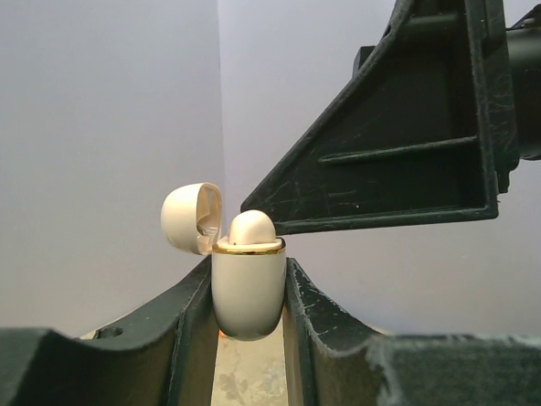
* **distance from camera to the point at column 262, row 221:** 11.3 centimetres.
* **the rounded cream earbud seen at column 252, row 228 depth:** 10.9 centimetres.
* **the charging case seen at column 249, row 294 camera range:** 9.9 centimetres.
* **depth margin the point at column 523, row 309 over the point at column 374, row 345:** 55.7 centimetres.
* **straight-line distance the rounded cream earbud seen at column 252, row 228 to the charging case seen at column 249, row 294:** 2.0 centimetres.
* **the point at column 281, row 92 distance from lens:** 77.6 centimetres.
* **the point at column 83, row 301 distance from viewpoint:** 66.8 centimetres.
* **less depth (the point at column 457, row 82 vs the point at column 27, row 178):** The point at column 457, row 82.
